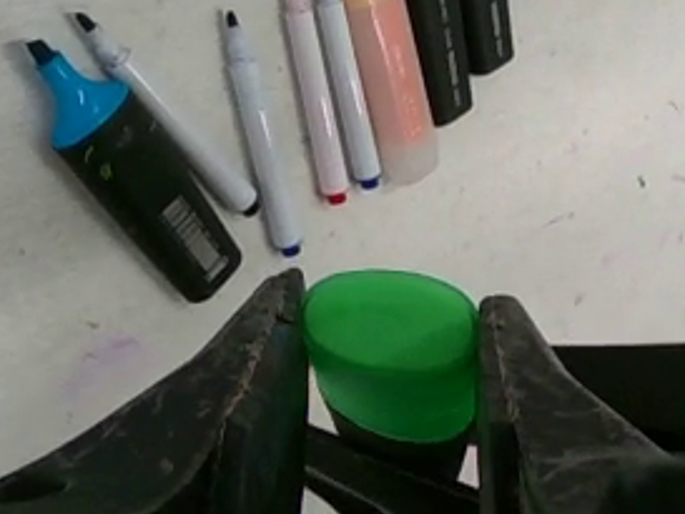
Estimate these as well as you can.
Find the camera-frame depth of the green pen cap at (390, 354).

Approx. 13.7 centimetres

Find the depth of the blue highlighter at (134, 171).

Approx. 28.9 centimetres

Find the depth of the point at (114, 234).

Approx. 30.7 centimetres

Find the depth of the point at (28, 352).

Approx. 29.9 centimetres

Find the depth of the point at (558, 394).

Approx. 9.9 centimetres

